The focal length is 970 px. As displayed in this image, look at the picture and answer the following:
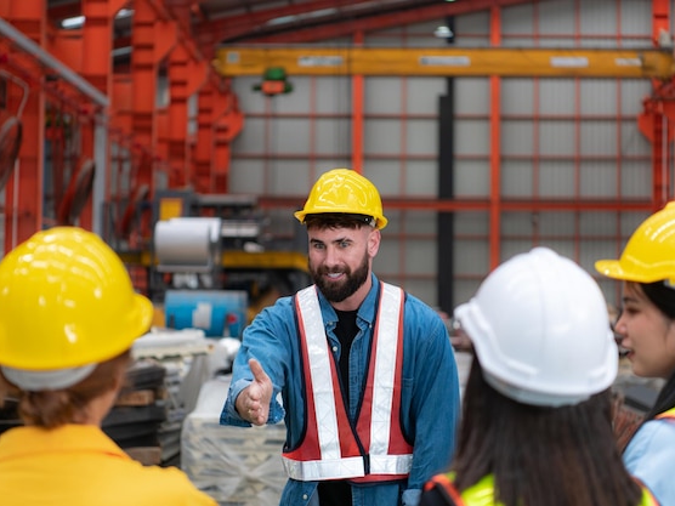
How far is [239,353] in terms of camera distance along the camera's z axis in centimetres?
306

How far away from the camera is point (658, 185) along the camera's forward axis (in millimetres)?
23931

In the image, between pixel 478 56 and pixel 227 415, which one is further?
pixel 478 56

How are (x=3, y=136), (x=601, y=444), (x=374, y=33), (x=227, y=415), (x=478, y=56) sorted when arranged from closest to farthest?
(x=601, y=444) → (x=227, y=415) → (x=3, y=136) → (x=478, y=56) → (x=374, y=33)

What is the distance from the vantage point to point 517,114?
2454 cm

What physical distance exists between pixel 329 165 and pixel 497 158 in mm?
4249

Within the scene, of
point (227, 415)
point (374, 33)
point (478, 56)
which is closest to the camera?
point (227, 415)

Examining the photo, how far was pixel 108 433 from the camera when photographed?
5966 mm

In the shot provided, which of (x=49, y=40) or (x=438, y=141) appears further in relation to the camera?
(x=438, y=141)

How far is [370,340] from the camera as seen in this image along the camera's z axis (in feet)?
10.4

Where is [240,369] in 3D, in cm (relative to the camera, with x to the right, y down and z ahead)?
(-29, 35, 294)

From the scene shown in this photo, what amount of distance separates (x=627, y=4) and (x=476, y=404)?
82.6 ft

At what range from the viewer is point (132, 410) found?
6.12 m

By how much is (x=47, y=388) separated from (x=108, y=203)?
43.8ft

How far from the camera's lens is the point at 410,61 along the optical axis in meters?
20.9

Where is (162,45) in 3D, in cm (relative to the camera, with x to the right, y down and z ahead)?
(-319, -377, 1758)

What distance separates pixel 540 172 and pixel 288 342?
22009mm

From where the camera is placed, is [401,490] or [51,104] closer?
[401,490]

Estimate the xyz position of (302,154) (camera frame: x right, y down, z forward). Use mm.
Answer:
(-895, -2546, 25024)

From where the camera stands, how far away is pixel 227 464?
540cm

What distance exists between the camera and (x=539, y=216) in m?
24.3

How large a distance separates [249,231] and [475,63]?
8.27m

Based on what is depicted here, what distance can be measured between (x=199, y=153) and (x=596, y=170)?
9932mm
